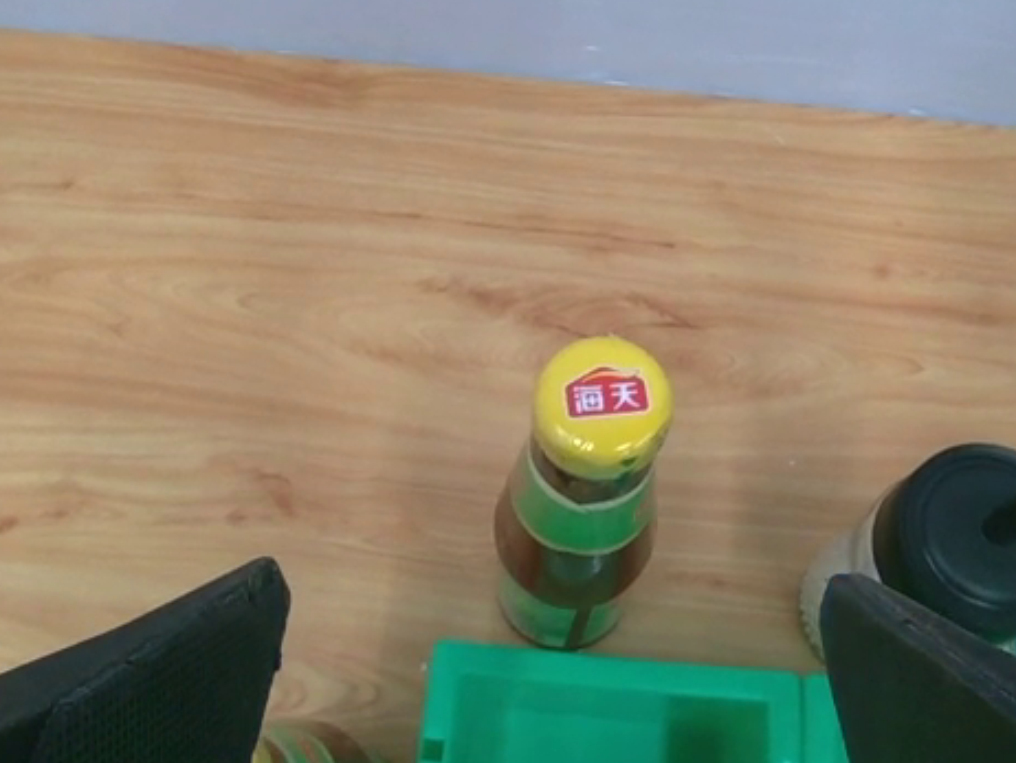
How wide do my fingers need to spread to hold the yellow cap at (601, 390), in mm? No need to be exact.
Approximately 31 millimeters.
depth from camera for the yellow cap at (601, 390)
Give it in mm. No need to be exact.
220 millimeters, roughly.
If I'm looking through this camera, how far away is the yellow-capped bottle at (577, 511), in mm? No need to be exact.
Roughly 247 millimeters.
